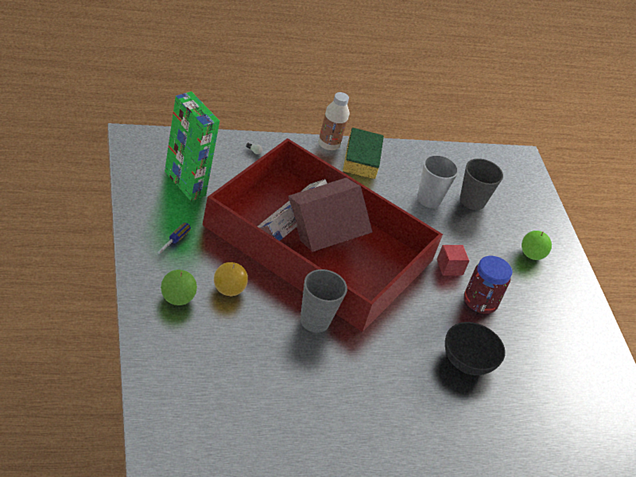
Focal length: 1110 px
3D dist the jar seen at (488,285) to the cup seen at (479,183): 0.29 m.
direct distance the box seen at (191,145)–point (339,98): 0.37 m.
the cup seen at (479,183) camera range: 2.28 m.
